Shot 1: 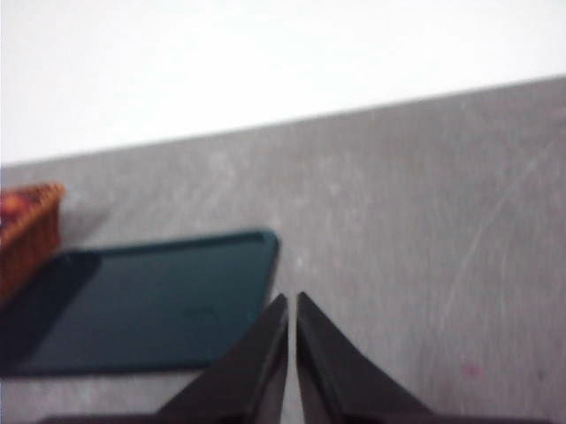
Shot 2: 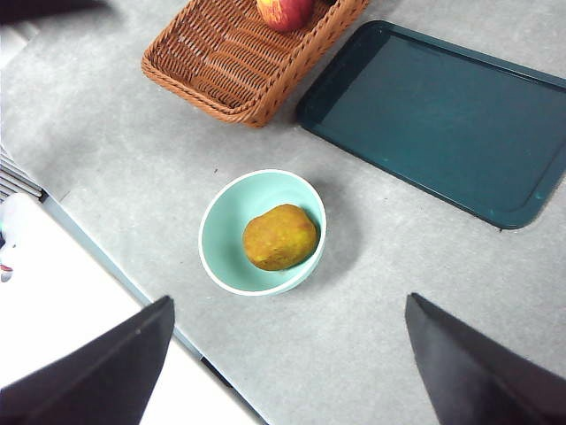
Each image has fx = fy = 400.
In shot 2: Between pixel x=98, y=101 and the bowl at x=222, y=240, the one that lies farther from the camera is pixel x=98, y=101.
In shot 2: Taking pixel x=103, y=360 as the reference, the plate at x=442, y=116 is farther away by 0.32 m.
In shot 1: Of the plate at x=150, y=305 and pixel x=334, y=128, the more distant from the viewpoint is pixel x=334, y=128.
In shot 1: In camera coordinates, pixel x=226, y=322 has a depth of 0.31 m.
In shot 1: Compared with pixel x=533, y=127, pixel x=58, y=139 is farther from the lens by 0.30 m.
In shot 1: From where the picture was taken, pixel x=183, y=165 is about 0.64 m away.
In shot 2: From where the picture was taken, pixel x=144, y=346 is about 0.10 m away.
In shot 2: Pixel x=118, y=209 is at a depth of 0.48 m.
